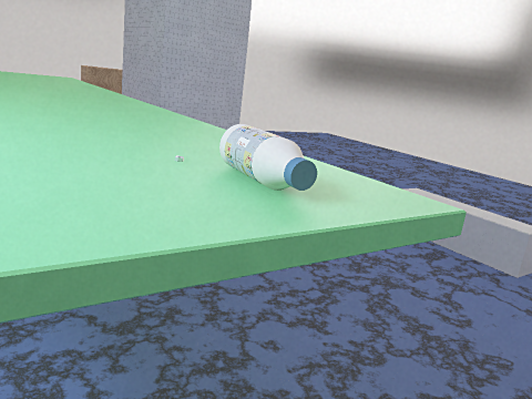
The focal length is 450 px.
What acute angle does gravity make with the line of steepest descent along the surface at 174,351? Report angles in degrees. 90
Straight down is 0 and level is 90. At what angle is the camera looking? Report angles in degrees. 74
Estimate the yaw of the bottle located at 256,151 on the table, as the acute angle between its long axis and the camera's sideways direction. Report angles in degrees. 62
